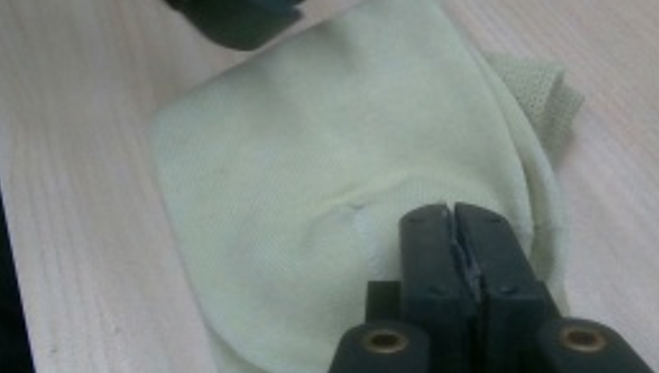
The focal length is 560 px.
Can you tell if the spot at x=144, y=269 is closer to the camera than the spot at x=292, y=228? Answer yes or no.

no

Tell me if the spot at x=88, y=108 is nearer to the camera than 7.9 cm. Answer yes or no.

no

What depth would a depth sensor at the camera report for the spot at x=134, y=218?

15.3 cm

